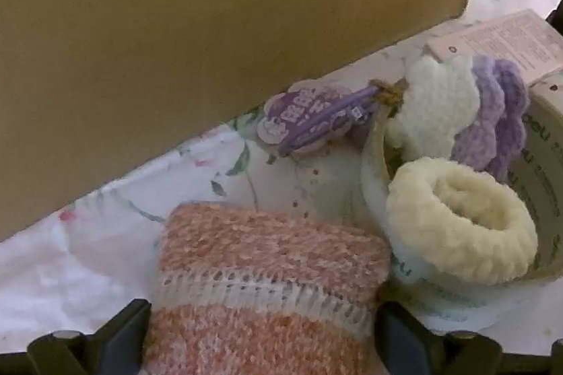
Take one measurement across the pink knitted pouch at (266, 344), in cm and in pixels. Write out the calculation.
Real size ≈ 6.1 cm
Edge pixels: (150, 326), (366, 361)
Size in the image = √((366 − 150)² + (361 − 326)²) = 219 px
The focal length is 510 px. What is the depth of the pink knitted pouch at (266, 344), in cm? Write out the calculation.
Depth = focal length × real size / size in the image = 510 × 6.1 / 219 = 14.2 cm
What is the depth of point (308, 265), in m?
0.136
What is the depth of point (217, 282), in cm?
13.6
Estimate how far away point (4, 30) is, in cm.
10.9
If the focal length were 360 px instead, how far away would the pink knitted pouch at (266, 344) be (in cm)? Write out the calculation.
Depth = focal length × real size / size in the image = 360 × 6.1 / 219 = 10.0 cm
